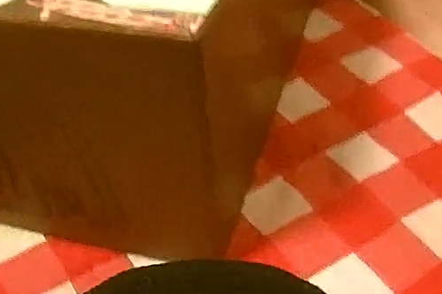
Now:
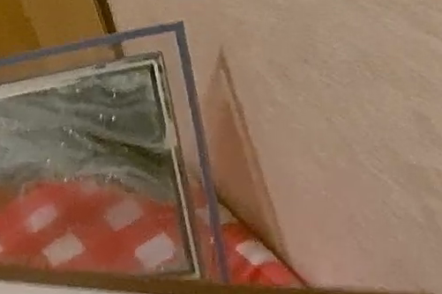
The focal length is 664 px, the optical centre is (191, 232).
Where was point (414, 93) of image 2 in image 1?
out of view
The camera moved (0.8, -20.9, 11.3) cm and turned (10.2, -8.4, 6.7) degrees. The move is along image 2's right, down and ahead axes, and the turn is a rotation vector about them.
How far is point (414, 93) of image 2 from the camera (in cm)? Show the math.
In image 1: out of view, so can't triangulate
Depth by eye ≈ 23.7 cm
